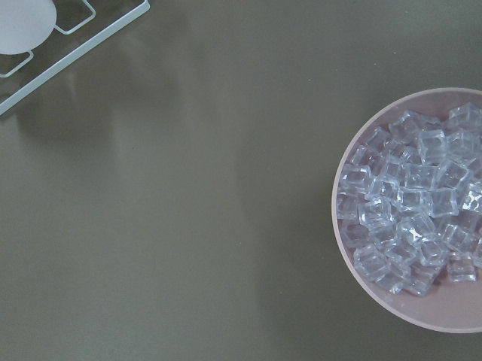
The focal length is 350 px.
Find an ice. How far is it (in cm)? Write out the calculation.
Pixel: (461, 270)
Edge pixels: (460, 253), (462, 281)
Span in the image = √((462 − 460)² + (281 − 253)²) = 28 px
Actual span ≈ 2.8 cm
Distance = focal length × actual span / span in the image = 350 × 2.8 / 28 = 35.0 cm
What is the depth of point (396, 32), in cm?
38.9
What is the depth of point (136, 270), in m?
0.385
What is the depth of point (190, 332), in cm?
37.7
